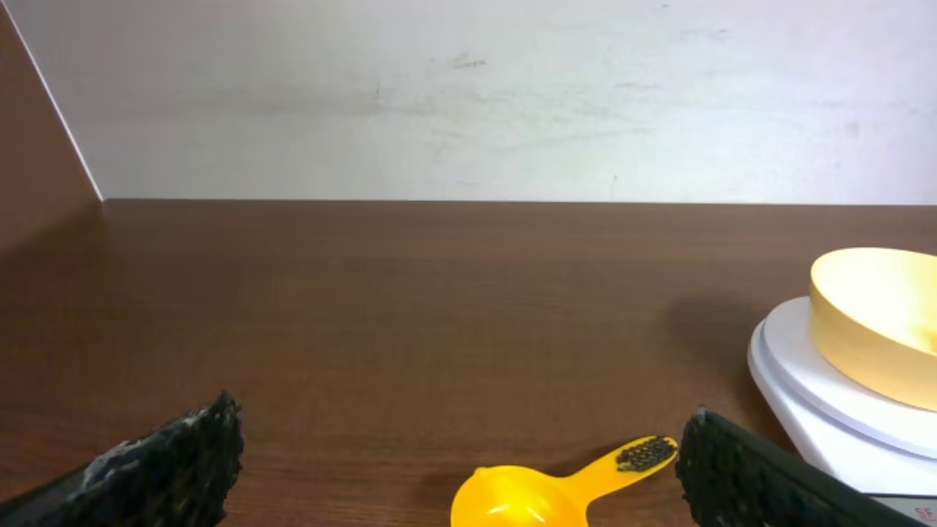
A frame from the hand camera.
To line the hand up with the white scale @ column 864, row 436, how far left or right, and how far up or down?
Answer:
For the TCP to aim directly at the white scale, the required in-plane correction is 8.8 inches to the right and 5.2 inches down.
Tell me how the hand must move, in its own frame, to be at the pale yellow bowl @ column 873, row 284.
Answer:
In the gripper frame, the offset from the fingertips to the pale yellow bowl @ column 873, row 284 is 11.0 inches to the right, 3.3 inches down and 8.5 inches forward.
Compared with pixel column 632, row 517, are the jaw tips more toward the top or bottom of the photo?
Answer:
The jaw tips are nearer the top of the photo than pixel column 632, row 517.
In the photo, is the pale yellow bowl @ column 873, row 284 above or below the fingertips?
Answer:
In the photo, the pale yellow bowl @ column 873, row 284 is above the fingertips.
